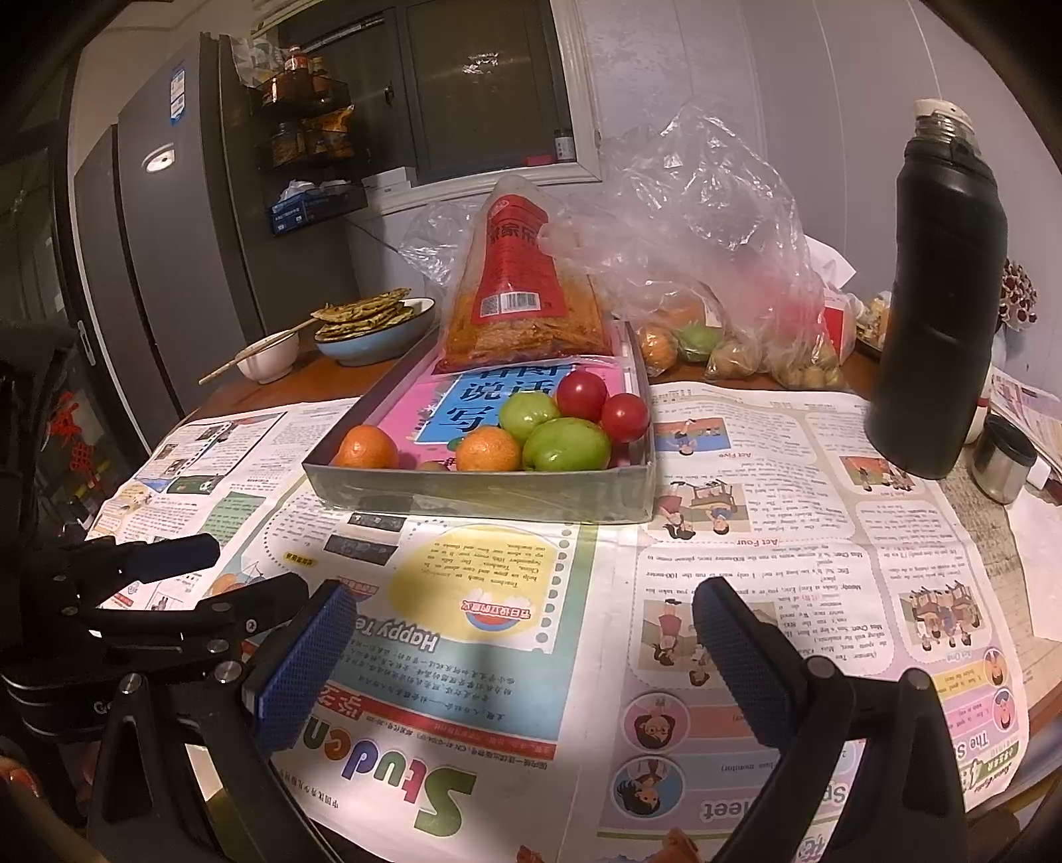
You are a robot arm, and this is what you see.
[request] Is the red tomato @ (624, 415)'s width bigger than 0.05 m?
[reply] nope
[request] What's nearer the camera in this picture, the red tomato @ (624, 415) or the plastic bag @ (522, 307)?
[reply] the red tomato
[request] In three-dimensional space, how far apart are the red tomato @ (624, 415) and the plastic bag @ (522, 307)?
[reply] 8.1 in
